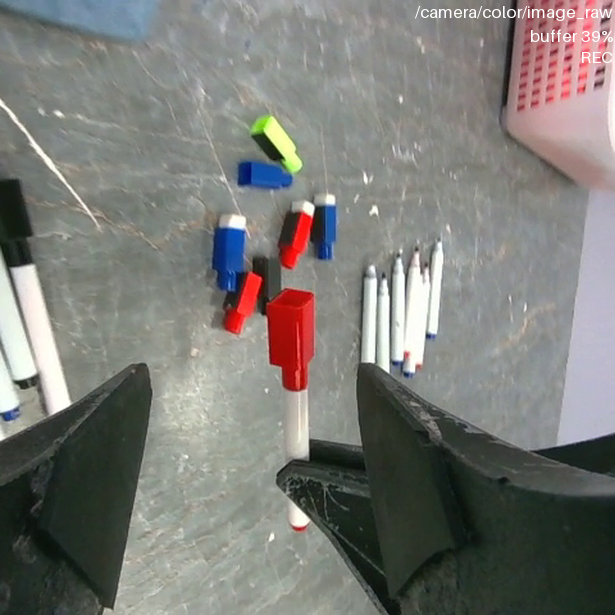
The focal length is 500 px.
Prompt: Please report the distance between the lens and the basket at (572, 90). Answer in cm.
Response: 42.8 cm, roughly.

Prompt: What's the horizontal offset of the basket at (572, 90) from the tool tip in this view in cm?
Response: That's 27.6 cm to the right.

